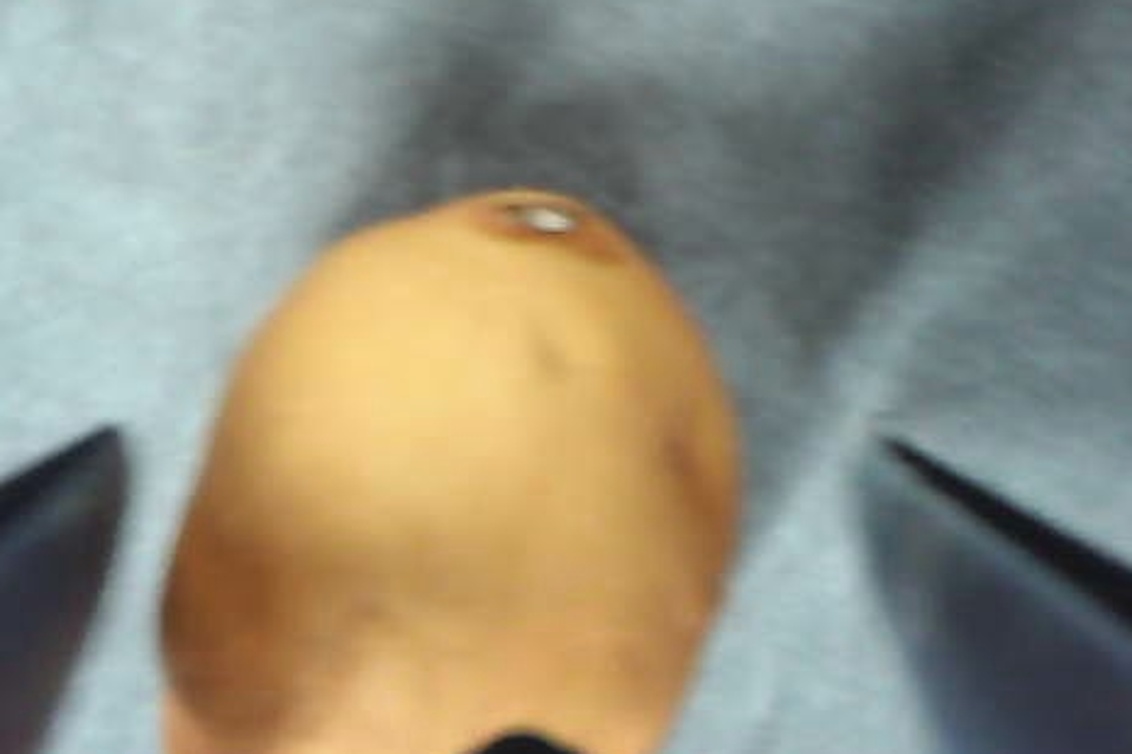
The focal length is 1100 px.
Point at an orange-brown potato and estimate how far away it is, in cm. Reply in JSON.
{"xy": [457, 535], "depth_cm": 9.5}
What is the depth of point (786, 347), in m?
0.14
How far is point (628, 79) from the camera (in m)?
0.14
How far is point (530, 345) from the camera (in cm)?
9.6
